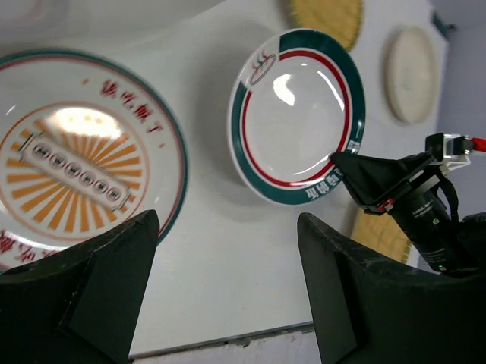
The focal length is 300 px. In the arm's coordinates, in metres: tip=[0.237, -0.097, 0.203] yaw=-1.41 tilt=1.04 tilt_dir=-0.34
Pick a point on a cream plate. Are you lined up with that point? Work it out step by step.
Cream plate: pixel (296, 111)
Going straight down, the gripper lands at: (116, 197)
Error right in the image ≈ 0.194 m
Error up in the image ≈ 0.099 m
Image right, in the arm's axes = (cos(yaw), sin(yaw)) = (cos(-1.41), sin(-1.41)) = (0.160, -0.987)
Image up, in the arm's axes = (-sin(yaw), cos(yaw)) = (0.987, 0.160)
Move = error right · image right + error up · image up = 0.194 · (0.160, -0.987) + 0.099 · (0.987, 0.160) = (0.129, -0.176) m
New position = tip + move = (0.237, -0.097) + (0.129, -0.176) = (0.366, -0.273) m
Distance to move = √(0.129² + (-0.176)²) = 0.218 m
Lined up (within 0.02 m)? 0.218 ≥ 0.02, so no
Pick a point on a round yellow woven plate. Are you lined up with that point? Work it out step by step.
Round yellow woven plate: pixel (336, 18)
Going straight down, the gripper lands at: (116, 197)
Error right in the image ≈ 0.323 m
Error up in the image ≈ 0.268 m
Image right, in the arm's axes = (cos(yaw), sin(yaw)) = (cos(-1.41), sin(-1.41)) = (0.160, -0.987)
Image up, in the arm's axes = (-sin(yaw), cos(yaw)) = (0.987, 0.160)
Move = error right · image right + error up · image up = 0.323 · (0.160, -0.987) + 0.268 · (0.987, 0.160) = (0.316, -0.276) m
New position = tip + move = (0.237, -0.097) + (0.316, -0.276) = (0.553, -0.373) m
Distance to move = √(0.316² + (-0.276)²) = 0.420 m
Lined up (within 0.02 m)? 0.420 ≥ 0.02, so no
